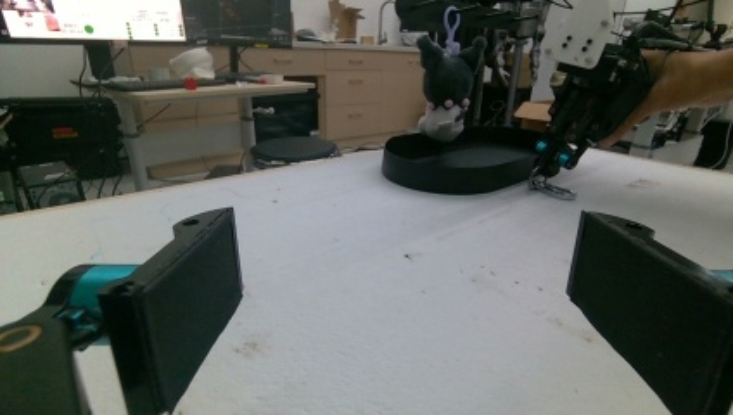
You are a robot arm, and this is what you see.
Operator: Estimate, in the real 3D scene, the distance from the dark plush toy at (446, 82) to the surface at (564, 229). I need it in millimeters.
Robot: Straight line: 228 millimeters.
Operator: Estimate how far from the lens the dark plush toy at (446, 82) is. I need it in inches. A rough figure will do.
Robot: About 18 inches from the camera.
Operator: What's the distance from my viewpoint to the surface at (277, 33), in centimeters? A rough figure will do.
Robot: The surface at (277, 33) sits about 184 centimeters away.
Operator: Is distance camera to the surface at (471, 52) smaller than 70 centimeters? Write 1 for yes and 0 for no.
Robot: 1
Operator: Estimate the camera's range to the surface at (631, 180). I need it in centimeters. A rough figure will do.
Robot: 46 centimeters from the camera.
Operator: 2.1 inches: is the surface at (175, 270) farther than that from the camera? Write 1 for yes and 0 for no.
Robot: 1
